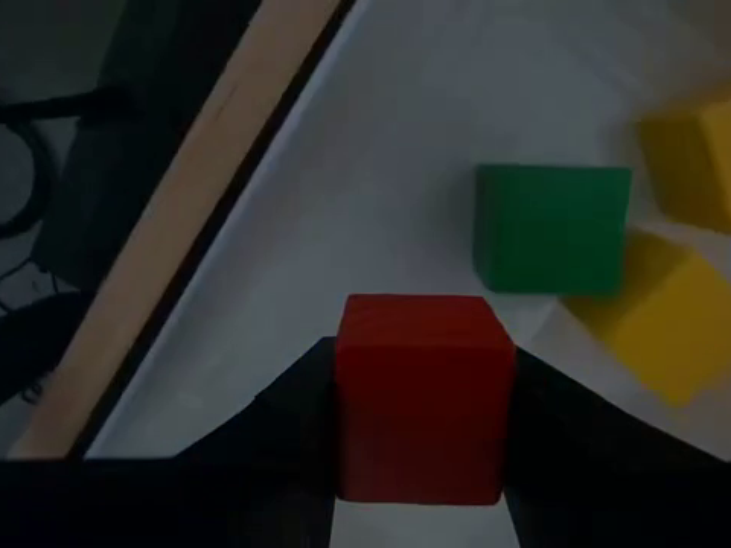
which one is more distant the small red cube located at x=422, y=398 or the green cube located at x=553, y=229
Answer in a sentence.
In this photo, of the small red cube located at x=422, y=398 and the green cube located at x=553, y=229, the more distant one is the green cube.
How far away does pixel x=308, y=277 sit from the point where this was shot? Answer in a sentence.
The depth of pixel x=308, y=277 is 14.9 cm.
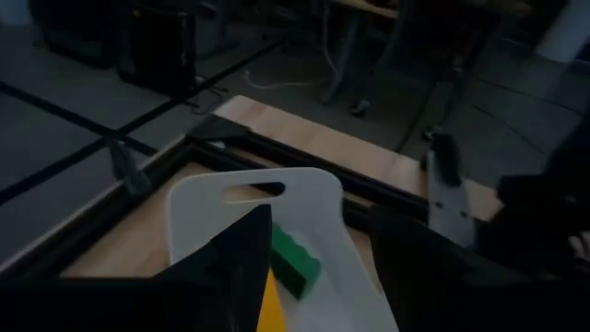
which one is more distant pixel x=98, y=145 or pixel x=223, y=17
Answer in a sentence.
In this photo, of pixel x=98, y=145 and pixel x=223, y=17, the more distant one is pixel x=223, y=17.
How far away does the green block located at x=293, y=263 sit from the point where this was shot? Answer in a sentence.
The depth of the green block located at x=293, y=263 is 23.5 cm.
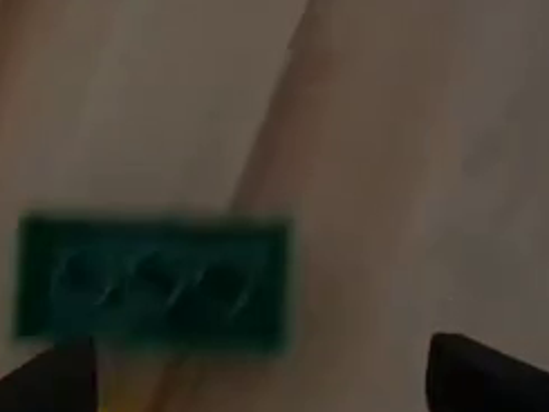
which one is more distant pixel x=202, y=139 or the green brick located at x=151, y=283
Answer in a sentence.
In this photo, of pixel x=202, y=139 and the green brick located at x=151, y=283, the more distant one is pixel x=202, y=139.
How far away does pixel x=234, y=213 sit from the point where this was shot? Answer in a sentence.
The depth of pixel x=234, y=213 is 19.3 cm.
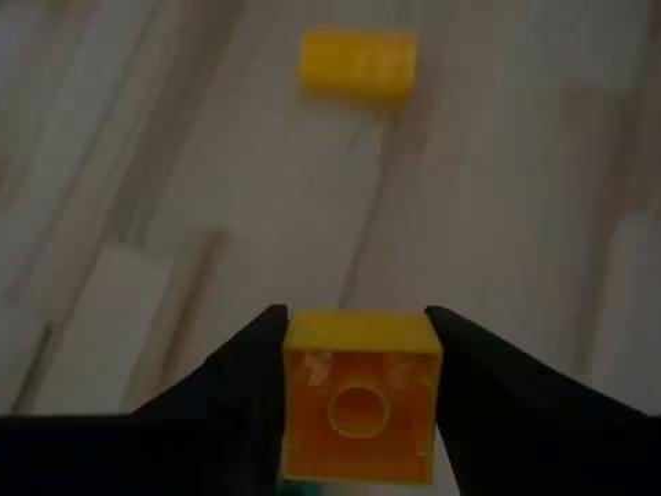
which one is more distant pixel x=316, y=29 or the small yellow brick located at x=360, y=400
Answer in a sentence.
In this photo, of pixel x=316, y=29 and the small yellow brick located at x=360, y=400, the more distant one is pixel x=316, y=29.
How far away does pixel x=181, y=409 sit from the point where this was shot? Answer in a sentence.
The depth of pixel x=181, y=409 is 5.9 cm.
